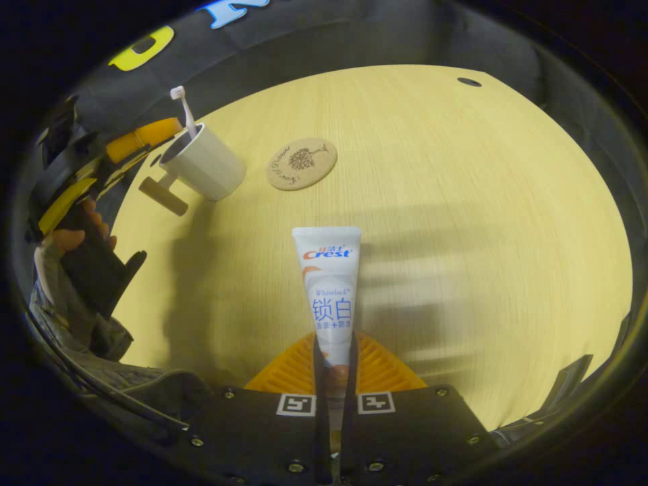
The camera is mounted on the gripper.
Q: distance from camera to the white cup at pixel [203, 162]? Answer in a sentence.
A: The distance from the camera to the white cup at pixel [203, 162] comes out to 0.197m.
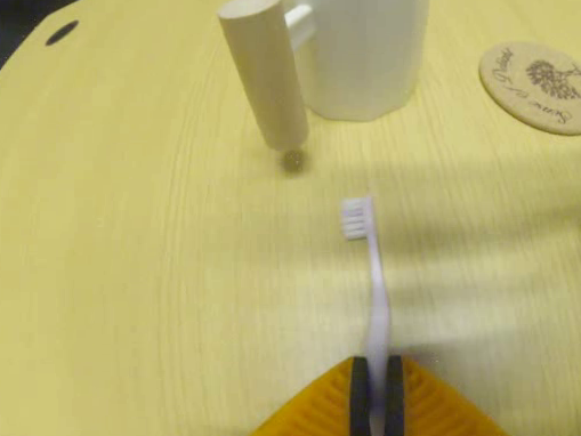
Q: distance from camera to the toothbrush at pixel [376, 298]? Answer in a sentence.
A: The distance from the camera to the toothbrush at pixel [376, 298] comes out to 0.162m.
